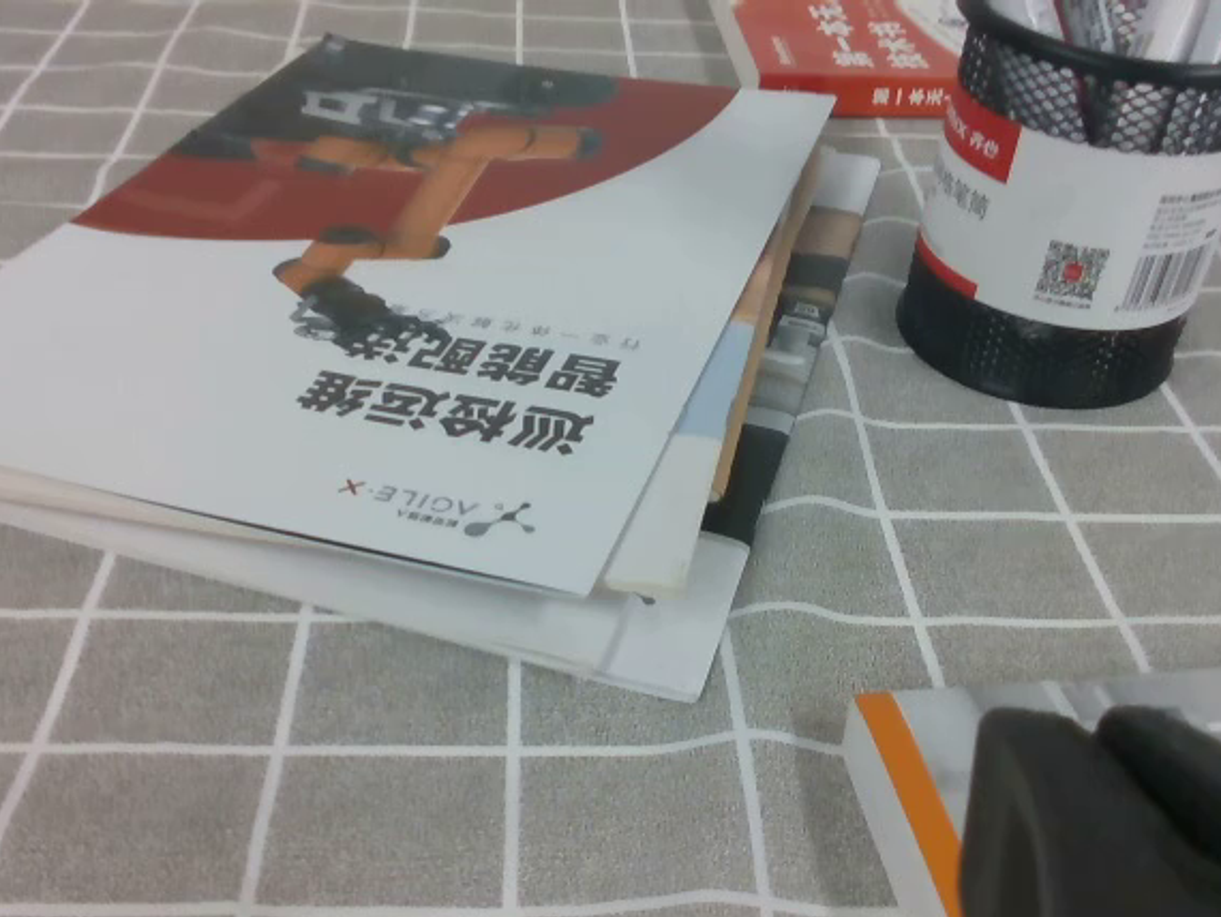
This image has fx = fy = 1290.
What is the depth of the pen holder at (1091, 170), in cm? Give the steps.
Real span ≈ 9.9 cm
Edge pixels: (1045, 405), (1116, 56)
Apparent span = √((1116 - 1045)² + (405 - 56)²) = 356 px
Distance = focal length · real span / apparent span = 1290 · 9.9 / 356 = 35.9 cm
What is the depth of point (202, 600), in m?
0.309
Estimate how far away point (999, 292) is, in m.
0.366
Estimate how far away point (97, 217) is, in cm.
43.2
